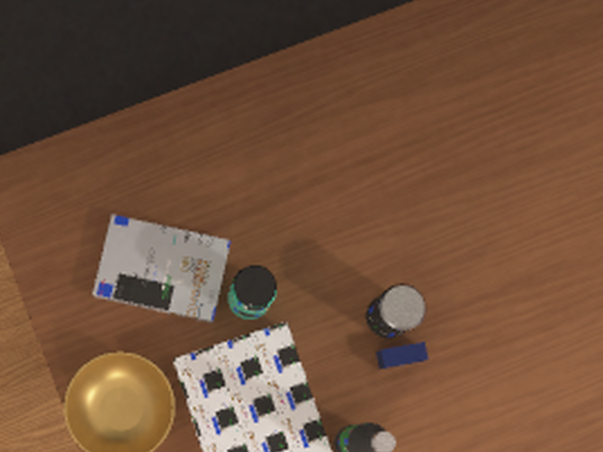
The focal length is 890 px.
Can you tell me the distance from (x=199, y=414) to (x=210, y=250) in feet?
0.912

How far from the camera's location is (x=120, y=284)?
1447 millimetres

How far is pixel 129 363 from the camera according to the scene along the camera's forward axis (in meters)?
1.410

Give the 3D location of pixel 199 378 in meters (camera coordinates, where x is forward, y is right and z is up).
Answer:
(1.390, -0.162, -0.243)

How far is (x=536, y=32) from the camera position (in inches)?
66.29

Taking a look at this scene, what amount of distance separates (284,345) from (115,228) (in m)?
0.343

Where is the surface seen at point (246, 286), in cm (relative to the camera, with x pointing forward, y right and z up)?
(137.3, -8.5, -9.4)

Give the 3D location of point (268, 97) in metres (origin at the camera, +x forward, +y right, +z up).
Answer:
(1.588, -0.060, 0.222)

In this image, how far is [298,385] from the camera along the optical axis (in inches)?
55.48

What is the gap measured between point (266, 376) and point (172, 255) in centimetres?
25.8

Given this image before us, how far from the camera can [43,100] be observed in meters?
1.374

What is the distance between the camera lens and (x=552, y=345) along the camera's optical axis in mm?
1546

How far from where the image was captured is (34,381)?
2.303 meters

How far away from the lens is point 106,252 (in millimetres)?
1457

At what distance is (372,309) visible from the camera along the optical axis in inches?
57.62
